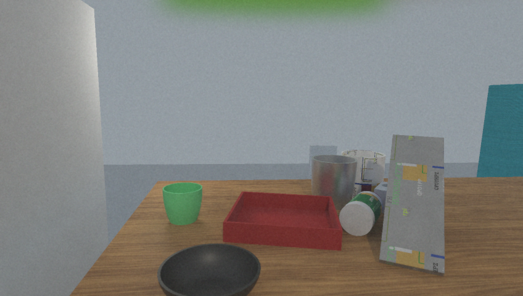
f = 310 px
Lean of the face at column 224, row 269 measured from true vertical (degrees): 50
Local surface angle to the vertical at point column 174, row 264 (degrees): 25
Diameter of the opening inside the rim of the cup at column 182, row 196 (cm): 6
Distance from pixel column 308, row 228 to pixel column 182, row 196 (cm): 20
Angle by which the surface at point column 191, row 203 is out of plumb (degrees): 6
